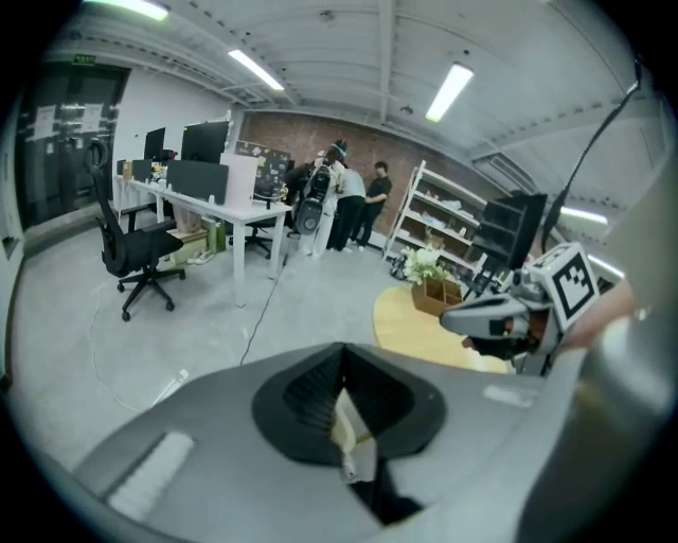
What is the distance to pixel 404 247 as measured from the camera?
350.8cm

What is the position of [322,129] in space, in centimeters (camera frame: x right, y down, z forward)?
(-39.8, -303.4, 298.6)

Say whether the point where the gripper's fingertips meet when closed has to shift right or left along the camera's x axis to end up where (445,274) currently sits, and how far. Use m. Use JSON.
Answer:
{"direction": "right", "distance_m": 0.445}

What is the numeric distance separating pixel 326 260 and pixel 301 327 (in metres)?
1.321

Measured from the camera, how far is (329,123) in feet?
9.543

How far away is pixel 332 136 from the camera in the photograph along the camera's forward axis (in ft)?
9.883

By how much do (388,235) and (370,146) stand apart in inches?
80.46

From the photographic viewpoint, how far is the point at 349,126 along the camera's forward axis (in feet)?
9.437

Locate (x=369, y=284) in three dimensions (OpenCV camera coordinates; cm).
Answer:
(39.7, 29.0, 214.3)

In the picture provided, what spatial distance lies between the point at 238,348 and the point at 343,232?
218.7 centimetres

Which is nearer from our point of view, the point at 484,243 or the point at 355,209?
the point at 484,243

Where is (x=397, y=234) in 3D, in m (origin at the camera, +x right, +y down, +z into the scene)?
(1.127, -0.561, 2.990)

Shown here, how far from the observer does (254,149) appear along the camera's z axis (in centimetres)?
80.5

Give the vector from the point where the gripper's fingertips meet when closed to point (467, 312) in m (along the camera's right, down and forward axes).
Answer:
(0.144, 0.005, 0.046)

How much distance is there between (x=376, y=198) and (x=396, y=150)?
153.2cm

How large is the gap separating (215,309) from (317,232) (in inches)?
60.33

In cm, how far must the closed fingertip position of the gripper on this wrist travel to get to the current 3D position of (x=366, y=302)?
171.3

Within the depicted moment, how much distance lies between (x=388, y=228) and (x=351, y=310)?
101.44 inches

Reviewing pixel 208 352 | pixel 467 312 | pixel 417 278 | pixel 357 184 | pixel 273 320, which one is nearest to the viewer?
pixel 467 312

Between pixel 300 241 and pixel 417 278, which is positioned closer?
pixel 417 278

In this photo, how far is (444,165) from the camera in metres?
2.810

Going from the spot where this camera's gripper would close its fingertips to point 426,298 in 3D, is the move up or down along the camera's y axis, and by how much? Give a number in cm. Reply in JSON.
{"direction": "down", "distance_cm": 8.1}

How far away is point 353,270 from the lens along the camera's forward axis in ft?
7.762

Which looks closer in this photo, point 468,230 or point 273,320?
point 273,320

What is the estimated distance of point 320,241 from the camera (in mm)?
2201

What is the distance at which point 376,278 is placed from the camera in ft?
7.789

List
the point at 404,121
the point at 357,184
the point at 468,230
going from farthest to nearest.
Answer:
the point at 468,230 > the point at 404,121 > the point at 357,184
